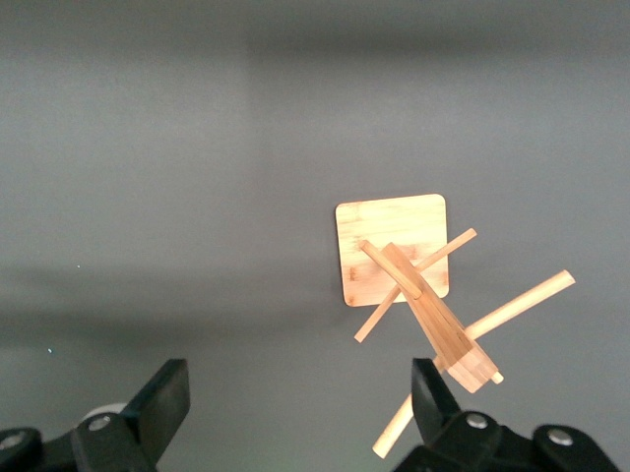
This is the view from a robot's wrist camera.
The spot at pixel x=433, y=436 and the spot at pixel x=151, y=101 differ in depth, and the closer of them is the spot at pixel x=433, y=436.
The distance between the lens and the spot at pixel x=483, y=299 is 596 millimeters.
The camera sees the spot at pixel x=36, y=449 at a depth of 99 millimeters.
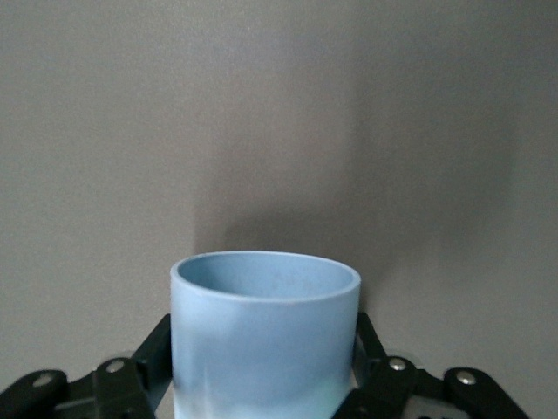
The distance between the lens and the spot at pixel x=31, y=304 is 182 millimeters.
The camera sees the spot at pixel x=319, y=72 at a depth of 172 millimeters.
